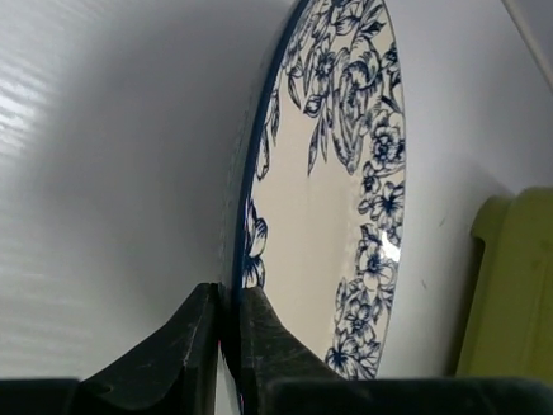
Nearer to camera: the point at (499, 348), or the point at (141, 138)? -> the point at (141, 138)
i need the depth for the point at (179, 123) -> 20.7 cm
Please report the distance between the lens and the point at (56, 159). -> 17.0 cm
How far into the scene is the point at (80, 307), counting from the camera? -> 18.0 cm
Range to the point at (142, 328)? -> 20.0 cm
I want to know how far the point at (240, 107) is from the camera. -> 23.0 cm
